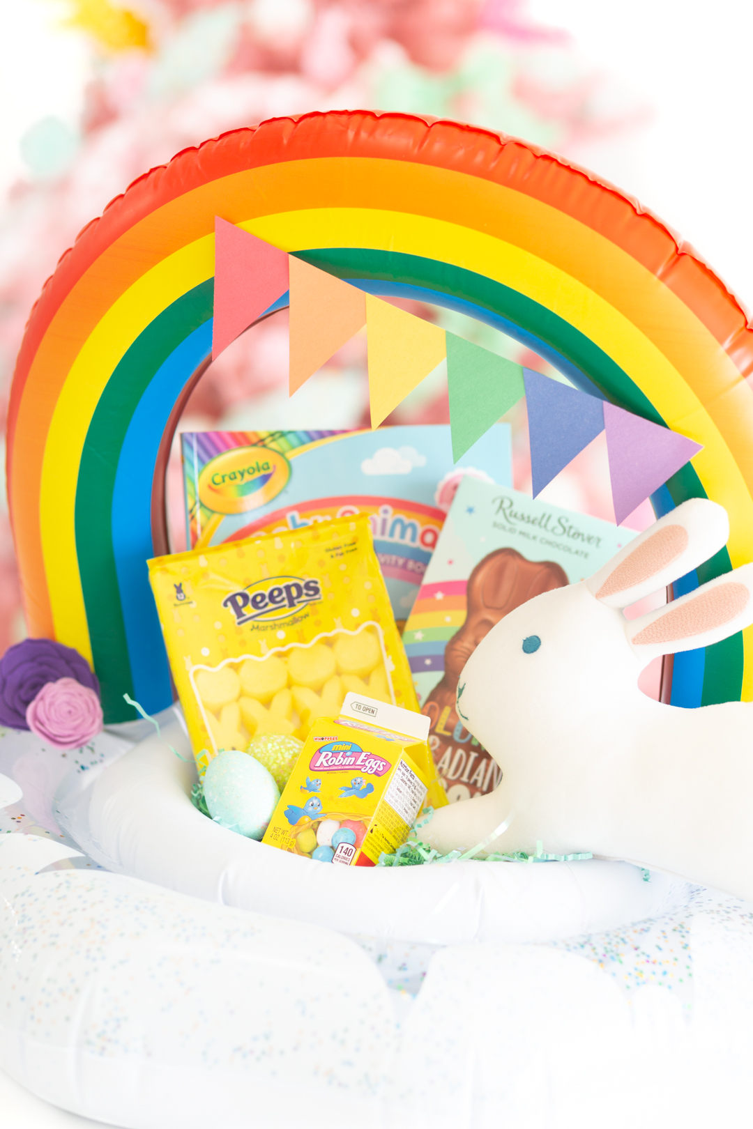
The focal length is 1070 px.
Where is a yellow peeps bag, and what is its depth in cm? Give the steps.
Position in the image: (278, 633)
Edge pixels: (169, 659), (388, 603)
Size in the image = sqrt((388 - 169)^2 + (659 - 603)^2) = 226 px
Physical size ≈ 13.2 cm
Depth = focal length * physical size / size in the image = 1070 * 13.2 / 226 = 62.5 cm
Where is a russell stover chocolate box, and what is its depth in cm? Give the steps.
Position in the image: (480, 596)
Edge pixels: (437, 770), (532, 499)
Size in the image = sqrt((532 - 437)^2 + (770 - 499)^2) = 287 px
Physical size ≈ 17.6 cm
Depth = focal length * physical size / size in the image = 1070 * 17.6 / 287 = 65.6 cm
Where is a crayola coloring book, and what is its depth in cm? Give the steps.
Position in the image: (337, 487)
Edge pixels: (185, 484), (508, 484)
Size in the image = 508 - 185 = 323 px
Physical size ≈ 20.8 cm
Depth = focal length * physical size / size in the image = 1070 * 20.8 / 323 = 68.9 cm
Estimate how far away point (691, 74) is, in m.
0.694
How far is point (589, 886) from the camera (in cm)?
50.6
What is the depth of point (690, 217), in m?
0.709
